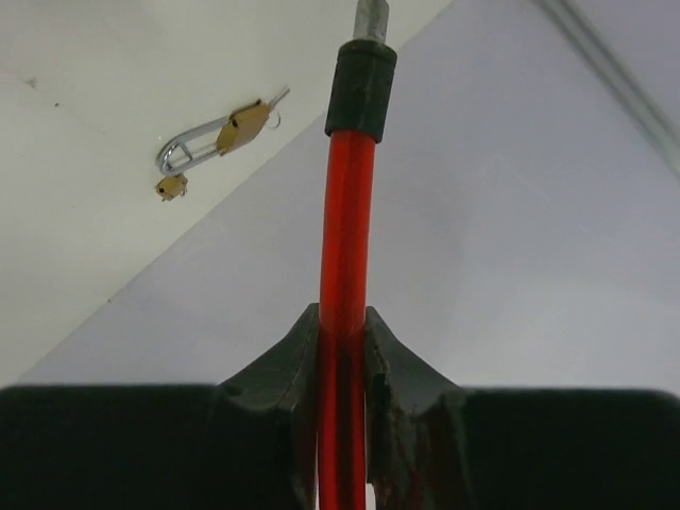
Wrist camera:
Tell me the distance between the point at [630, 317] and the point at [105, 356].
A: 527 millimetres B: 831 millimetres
B
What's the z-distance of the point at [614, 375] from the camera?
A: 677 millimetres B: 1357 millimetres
A
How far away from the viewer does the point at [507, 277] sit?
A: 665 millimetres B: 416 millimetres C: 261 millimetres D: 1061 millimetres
A
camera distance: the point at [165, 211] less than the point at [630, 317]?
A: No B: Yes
B
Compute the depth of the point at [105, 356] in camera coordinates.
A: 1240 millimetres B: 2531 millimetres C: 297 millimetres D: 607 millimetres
D
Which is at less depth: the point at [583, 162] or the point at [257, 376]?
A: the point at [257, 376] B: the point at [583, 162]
A
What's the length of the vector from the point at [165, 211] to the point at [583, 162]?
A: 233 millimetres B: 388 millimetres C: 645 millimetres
C
